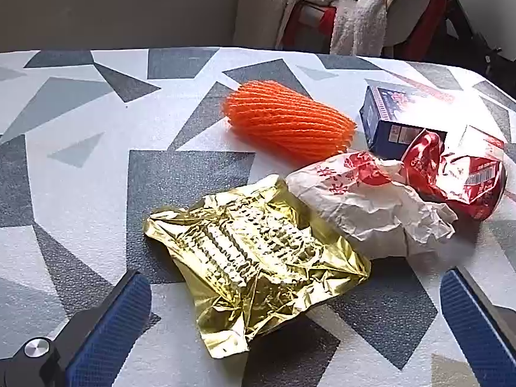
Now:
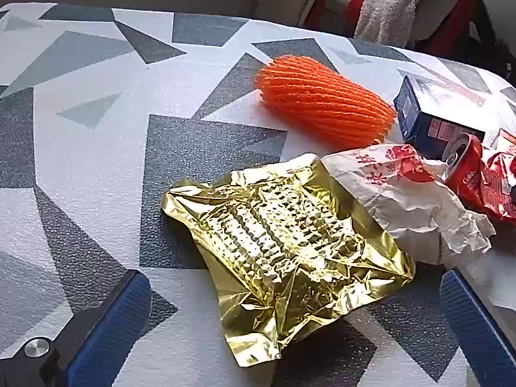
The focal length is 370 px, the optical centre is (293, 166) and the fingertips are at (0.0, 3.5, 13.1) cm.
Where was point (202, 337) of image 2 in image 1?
[183, 340]
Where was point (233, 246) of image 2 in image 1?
[205, 259]
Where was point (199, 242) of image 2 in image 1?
[177, 258]
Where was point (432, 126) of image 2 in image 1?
[393, 132]
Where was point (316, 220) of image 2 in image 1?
[278, 232]
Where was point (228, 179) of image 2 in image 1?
[201, 203]
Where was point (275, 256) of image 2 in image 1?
[240, 264]
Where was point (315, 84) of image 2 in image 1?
[276, 107]
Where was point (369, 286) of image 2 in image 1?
[326, 284]
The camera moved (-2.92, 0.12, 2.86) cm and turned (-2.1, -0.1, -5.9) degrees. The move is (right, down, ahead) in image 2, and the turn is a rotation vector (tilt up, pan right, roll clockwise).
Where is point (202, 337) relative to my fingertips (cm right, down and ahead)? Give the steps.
Same point in image 1: (183, 340)
Lens distortion: too large to triangulate
Estimated depth ≈ 17.5 cm
Right of the camera ≈ -4.7 cm
Down from the camera ≈ 9.0 cm
Offset = (right, down, depth) - fingertips = (-4.7, 9.0, 17.5) - (0.0, 3.5, 13.1) = (-4.7, 5.5, 4.4) cm
Between the fingers? no
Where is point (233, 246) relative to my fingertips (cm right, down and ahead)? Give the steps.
Same point in image 1: (205, 259)
Lens distortion: too large to triangulate
Estimated depth ≈ 20.2 cm
Right of the camera = (x - centre x) * depth / focal length = (233 - 293) * 20.2 / 370 = -3.3 cm
Down from the camera = (y - centre y) * depth / focal length = (246 - 166) * 20.2 / 370 = 4.4 cm
Offset = (right, down, depth) - fingertips = (-3.3, 4.4, 20.2) - (0.0, 3.5, 13.1) = (-3.3, 0.9, 7.1) cm
Between the fingers? no
